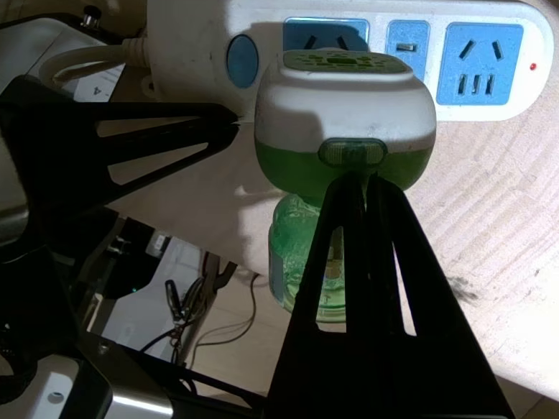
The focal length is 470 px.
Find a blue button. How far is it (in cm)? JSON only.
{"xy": [243, 50], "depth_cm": 18.4}
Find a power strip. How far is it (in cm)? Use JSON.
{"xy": [473, 39], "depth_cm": 19.8}
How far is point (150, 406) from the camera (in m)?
0.39
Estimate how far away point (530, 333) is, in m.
0.33
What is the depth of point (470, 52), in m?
0.20
